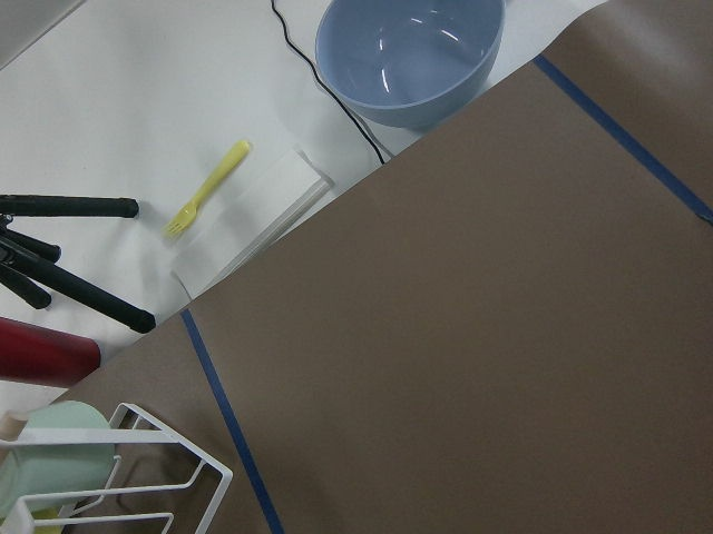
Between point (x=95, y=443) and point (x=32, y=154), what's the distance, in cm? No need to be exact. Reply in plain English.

Point (x=32, y=154) lies at a distance from point (x=95, y=443) of about 62cm.

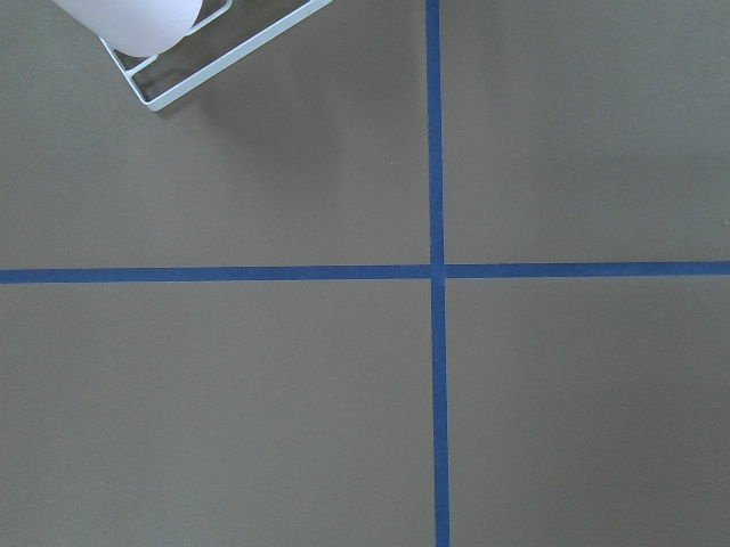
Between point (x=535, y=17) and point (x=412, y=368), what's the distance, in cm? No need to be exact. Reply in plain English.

Point (x=412, y=368) lies at a distance from point (x=535, y=17) of about 27cm.

